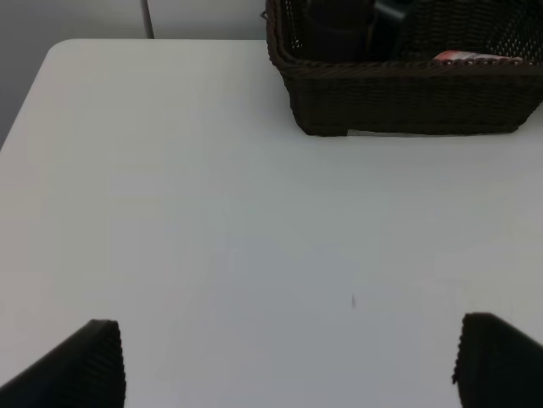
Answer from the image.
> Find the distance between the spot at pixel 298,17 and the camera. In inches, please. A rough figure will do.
23
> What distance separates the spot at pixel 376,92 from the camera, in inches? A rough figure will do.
19
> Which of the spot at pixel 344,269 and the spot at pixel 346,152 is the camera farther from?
spot at pixel 346,152
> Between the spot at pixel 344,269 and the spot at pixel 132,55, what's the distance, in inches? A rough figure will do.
15
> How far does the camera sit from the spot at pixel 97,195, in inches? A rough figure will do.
19
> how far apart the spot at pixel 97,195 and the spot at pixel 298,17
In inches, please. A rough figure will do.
12
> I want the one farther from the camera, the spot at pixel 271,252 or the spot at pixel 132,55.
spot at pixel 132,55
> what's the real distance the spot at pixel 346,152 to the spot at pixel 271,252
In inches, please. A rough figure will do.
6
